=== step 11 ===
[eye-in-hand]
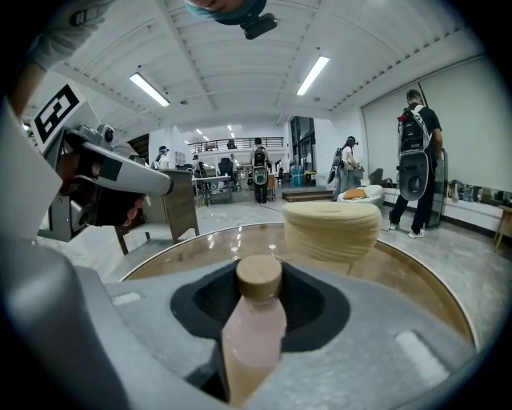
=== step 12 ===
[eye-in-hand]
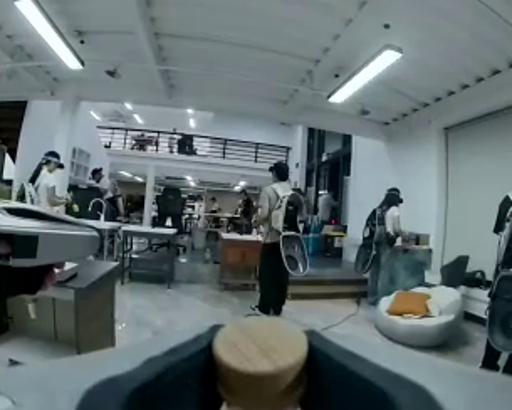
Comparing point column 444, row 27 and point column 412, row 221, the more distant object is point column 412, row 221.
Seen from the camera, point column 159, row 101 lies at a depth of 3.82 metres.
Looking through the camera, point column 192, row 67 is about 3.16 metres away.
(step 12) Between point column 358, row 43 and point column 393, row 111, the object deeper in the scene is point column 393, row 111.
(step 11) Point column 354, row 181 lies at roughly 2.65 metres from the camera.
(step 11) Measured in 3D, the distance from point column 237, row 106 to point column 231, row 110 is 0.24 metres.
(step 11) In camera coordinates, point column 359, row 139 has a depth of 2.61 metres.
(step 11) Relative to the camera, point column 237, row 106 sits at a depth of 3.24 metres.
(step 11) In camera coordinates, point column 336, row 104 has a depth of 2.90 metres.
